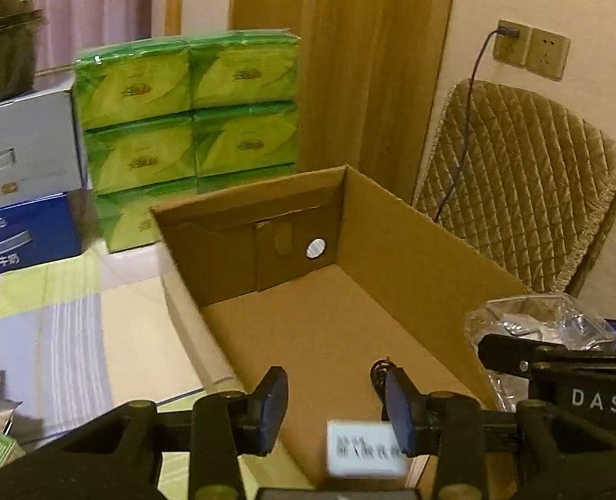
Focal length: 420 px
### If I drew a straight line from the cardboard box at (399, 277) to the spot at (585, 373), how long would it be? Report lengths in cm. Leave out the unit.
29.8

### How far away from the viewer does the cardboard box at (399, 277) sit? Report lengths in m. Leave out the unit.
0.413

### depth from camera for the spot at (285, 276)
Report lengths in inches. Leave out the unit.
18.5

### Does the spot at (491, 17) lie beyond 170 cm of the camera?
nope

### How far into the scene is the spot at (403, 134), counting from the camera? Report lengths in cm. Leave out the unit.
94.4

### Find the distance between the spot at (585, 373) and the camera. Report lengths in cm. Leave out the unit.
11.6

